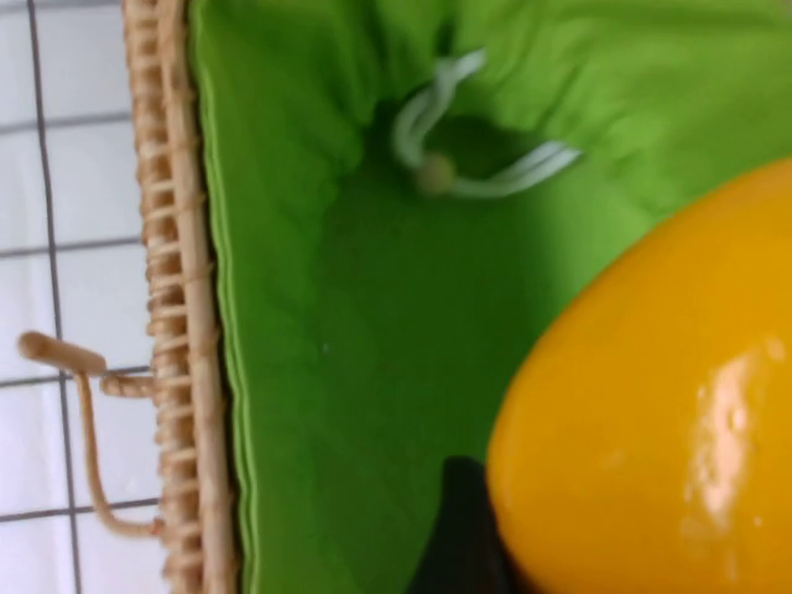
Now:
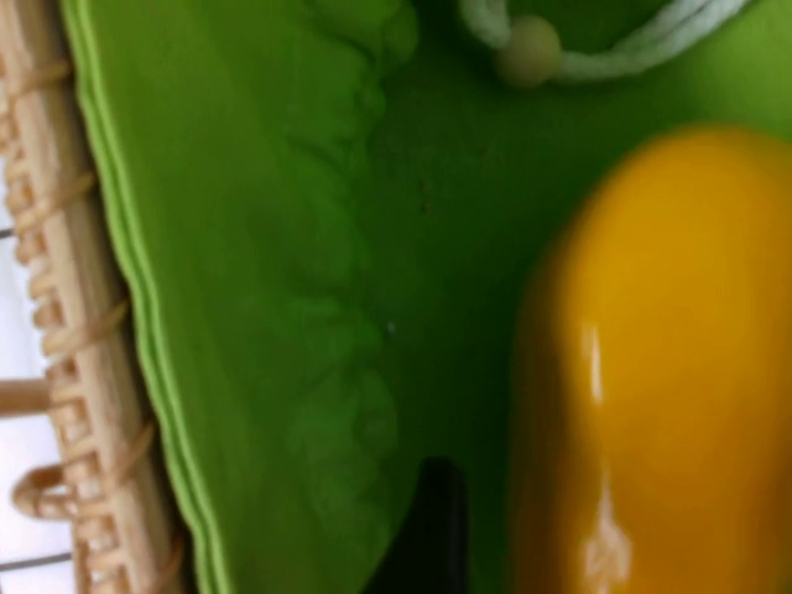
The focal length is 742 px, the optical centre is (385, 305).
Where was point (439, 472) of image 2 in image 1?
on the gripper
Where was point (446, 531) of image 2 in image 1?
on the gripper
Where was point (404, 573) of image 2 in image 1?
on the gripper
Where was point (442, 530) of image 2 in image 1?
on the gripper
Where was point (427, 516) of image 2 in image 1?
on the gripper
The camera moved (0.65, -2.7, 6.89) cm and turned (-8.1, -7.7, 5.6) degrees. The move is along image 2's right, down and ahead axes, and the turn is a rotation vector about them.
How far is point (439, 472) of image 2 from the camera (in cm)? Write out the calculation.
Same point in image 1: it moves with the camera, so can't triangulate
Estimated depth ≈ 11.4 cm
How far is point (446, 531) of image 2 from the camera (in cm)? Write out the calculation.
Same point in image 1: it moves with the camera, so can't triangulate
Estimated depth ≈ 9.5 cm
